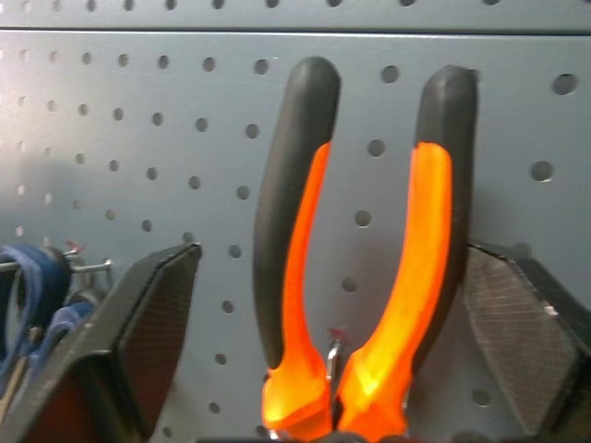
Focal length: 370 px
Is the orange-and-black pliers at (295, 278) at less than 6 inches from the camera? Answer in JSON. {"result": true}
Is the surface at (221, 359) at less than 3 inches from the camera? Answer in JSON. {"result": false}
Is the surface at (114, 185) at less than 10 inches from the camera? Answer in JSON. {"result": true}
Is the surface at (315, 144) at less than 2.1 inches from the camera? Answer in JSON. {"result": false}
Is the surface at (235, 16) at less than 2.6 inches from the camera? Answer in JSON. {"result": false}
